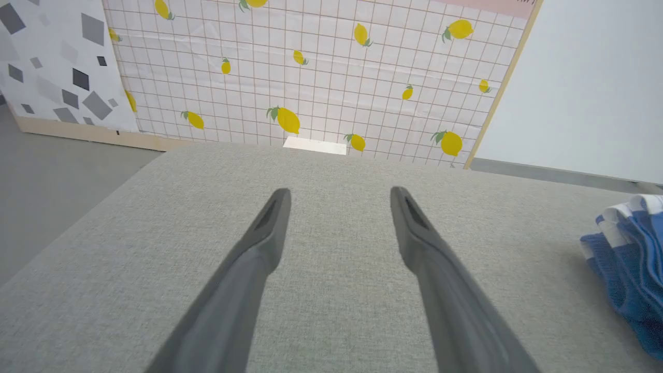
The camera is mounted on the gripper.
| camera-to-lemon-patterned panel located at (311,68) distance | 32.1 inches |
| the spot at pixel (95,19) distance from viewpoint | 29.8 inches |
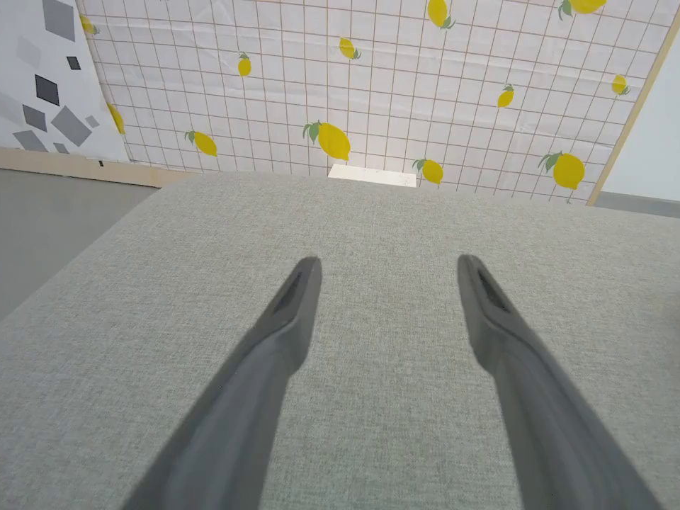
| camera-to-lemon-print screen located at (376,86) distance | 30.6 inches |
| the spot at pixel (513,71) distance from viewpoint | 27.7 inches |
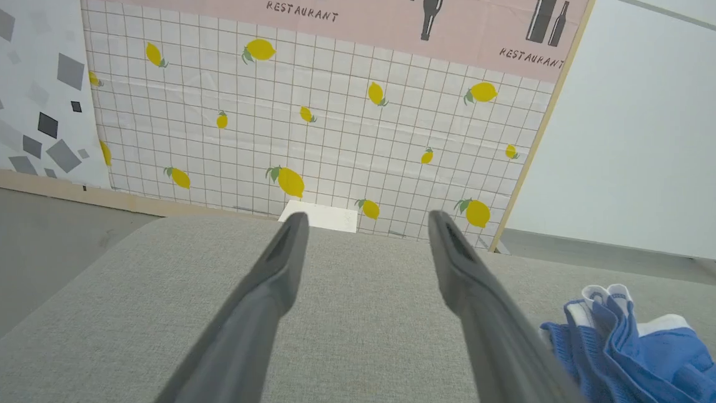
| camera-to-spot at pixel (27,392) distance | 7.8 inches |
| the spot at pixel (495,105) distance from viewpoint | 33.1 inches |
